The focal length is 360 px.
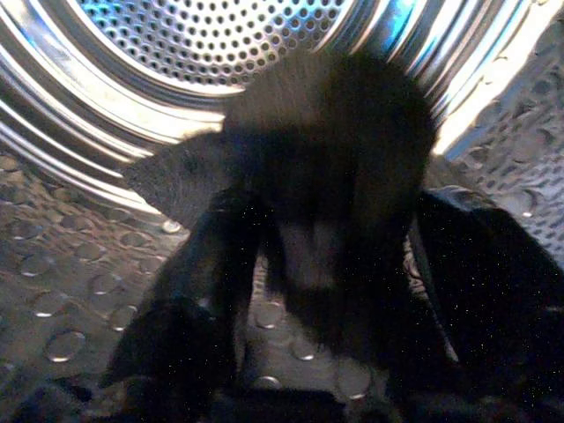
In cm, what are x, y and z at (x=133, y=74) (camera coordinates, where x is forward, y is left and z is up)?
(40.7, 17.0, 15.2)

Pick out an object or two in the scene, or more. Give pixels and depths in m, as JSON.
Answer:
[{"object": "blurred black garment", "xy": [326, 150], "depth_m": 0.081}]

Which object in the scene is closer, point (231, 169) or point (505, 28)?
point (231, 169)

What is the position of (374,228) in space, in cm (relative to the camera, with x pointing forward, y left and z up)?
(8.3, -2.2, -0.5)

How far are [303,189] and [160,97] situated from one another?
384 millimetres

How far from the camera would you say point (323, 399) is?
0.051 metres

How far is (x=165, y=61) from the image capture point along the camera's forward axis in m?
0.405

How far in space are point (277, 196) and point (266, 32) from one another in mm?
367

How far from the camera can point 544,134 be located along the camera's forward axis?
285 millimetres

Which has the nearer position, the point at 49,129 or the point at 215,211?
the point at 215,211

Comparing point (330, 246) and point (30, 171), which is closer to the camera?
point (330, 246)

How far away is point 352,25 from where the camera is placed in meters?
0.395

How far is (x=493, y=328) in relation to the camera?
63 millimetres

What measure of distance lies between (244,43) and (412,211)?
0.379 m

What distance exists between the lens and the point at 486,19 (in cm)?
32.9

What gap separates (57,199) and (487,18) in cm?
45.0

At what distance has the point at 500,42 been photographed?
321mm

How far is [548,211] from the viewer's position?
11.34 inches
